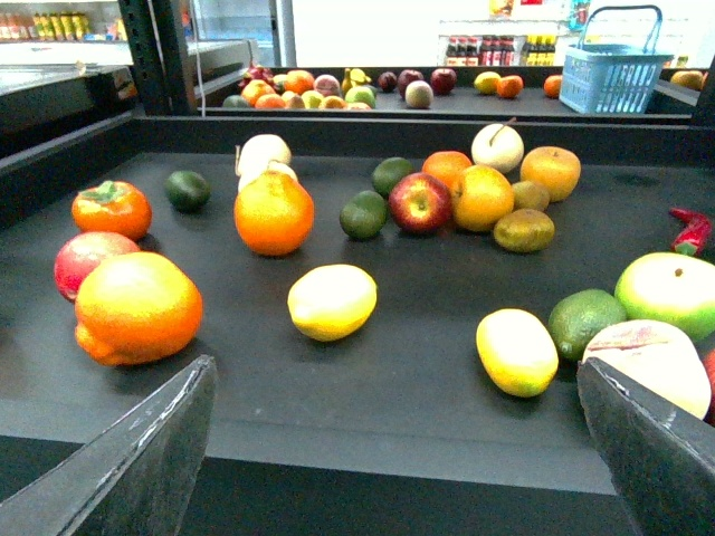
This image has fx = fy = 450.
### Would it be false to say the orange at [137, 306] is to the right of the lemon at [333, 298] from the camera's view?
yes

### Suppose the orange at [137, 306] was accidentally set down in the lemon at [333, 298]'s spot. To return it, should it go right or left in this view?
left

### Compared with panning left, does panning the camera right carry more or less chance of the green apple at [666, 287] blocking the middle of the view?
more

### Would the green apple at [666, 287] survive a crop that discards everything to the left of the gripper?
yes

